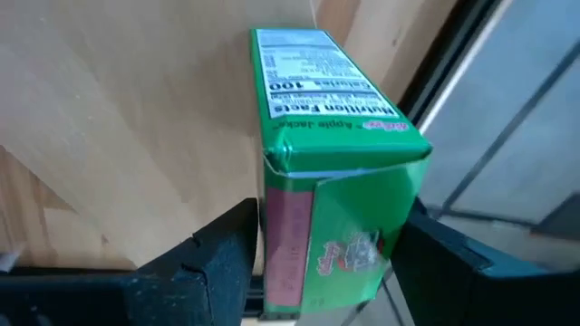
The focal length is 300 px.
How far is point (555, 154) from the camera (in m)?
1.744
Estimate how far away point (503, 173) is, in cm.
175.1
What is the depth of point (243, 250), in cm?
8.3
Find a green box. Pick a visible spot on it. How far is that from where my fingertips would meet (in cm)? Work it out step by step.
Where the fingertips would meet: pixel (324, 214), depth ~ 10.9 cm
Green box: pixel (331, 172), depth ~ 6.9 cm
Forward = object depth - fingertip depth = 6.9 - 10.9 = -4.0 cm
Right of the fingertips ~ -0.2 cm
Down from the fingertips ~ -1.7 cm
Total distance = sqrt(forward**2 + right**2 + down**2) = sqrt((-4.0)**2 + (-0.2)**2 + (-1.7)**2) = 4.4 cm
